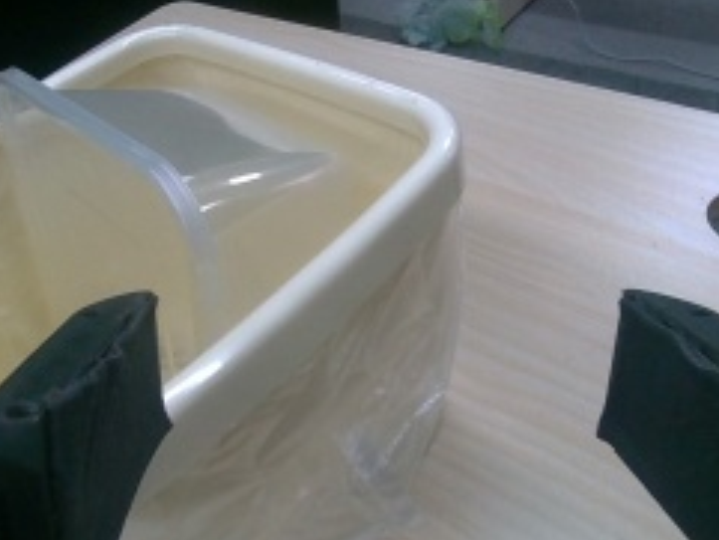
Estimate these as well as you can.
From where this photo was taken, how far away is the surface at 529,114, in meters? 0.435 meters
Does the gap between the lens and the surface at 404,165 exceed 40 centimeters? nope
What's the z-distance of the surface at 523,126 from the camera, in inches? 16.8 inches
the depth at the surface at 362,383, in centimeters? 18.2 centimeters
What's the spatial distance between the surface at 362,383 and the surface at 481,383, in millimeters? 131 millimeters
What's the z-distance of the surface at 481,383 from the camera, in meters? 0.300 meters
